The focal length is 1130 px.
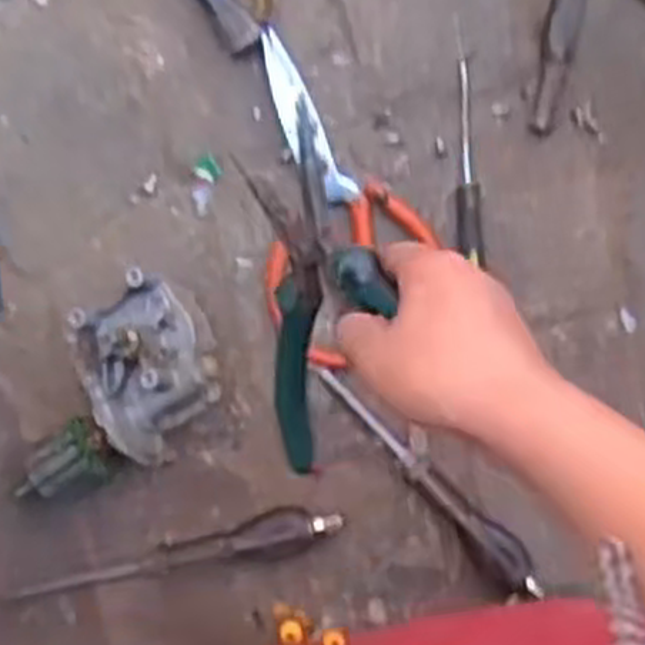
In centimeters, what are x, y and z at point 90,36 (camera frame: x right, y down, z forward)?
(-13.7, -16.9, 66.4)

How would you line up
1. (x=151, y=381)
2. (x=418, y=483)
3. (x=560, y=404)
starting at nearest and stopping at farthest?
(x=560, y=404)
(x=151, y=381)
(x=418, y=483)

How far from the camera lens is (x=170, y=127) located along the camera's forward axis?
673 millimetres

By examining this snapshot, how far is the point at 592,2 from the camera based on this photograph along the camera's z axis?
0.670 metres

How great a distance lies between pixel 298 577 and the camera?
71.4 cm

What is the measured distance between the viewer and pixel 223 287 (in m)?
0.689

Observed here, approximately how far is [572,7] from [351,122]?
143 mm

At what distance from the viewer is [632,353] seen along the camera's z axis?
70.8 cm

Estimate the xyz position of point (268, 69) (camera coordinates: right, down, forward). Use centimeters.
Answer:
(-3.2, -15.0, 66.9)

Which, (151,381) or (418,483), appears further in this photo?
(418,483)

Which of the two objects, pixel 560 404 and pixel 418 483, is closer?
pixel 560 404

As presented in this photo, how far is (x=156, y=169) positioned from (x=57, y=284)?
3.65 inches

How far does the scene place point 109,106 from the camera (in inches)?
26.28

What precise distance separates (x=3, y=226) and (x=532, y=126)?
324mm

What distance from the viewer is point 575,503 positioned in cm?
37.7

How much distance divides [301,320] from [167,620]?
0.900ft

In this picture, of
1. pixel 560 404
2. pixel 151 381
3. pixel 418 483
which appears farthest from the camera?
pixel 418 483

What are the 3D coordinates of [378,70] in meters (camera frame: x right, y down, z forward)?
(0.033, -0.150, 0.675)

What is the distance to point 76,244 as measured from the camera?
0.679m

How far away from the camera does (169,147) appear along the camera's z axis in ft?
2.208

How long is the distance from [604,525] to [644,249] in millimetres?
365

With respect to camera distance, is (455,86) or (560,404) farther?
(455,86)

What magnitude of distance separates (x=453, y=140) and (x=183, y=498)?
0.277m
